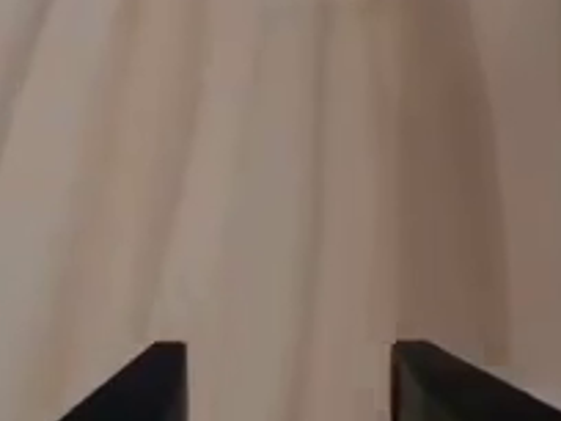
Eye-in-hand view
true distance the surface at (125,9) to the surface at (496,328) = 15.7 centimeters.
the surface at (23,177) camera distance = 25.5 centimeters.
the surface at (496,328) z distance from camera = 22.2 centimeters.
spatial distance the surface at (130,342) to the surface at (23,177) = 6.4 centimeters.
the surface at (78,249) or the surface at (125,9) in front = The surface at (78,249).
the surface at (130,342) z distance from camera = 22.4 centimeters.
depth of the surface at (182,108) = 26.6 centimeters.
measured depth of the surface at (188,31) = 28.4 centimeters.
